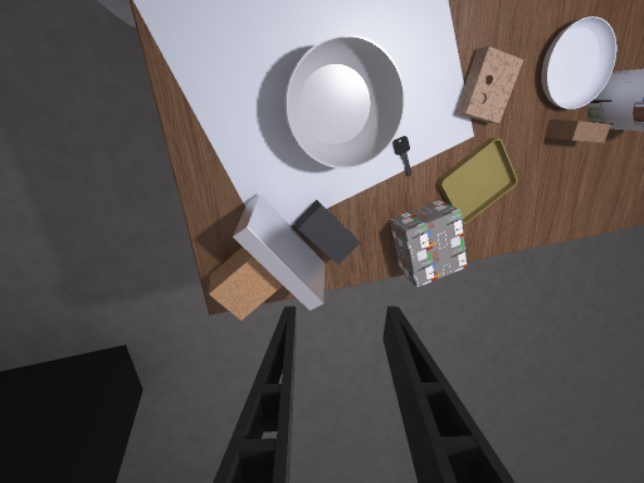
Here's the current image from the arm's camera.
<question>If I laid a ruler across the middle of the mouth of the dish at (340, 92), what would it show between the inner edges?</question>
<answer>13 cm</answer>
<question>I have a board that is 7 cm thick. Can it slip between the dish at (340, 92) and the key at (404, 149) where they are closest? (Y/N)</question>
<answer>N</answer>
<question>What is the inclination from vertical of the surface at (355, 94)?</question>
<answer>90 deg</answer>
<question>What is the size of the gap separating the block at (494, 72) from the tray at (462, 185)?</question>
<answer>2 cm</answer>
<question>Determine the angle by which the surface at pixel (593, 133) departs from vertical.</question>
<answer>90 deg</answer>
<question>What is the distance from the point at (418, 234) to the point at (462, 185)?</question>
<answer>11 cm</answer>
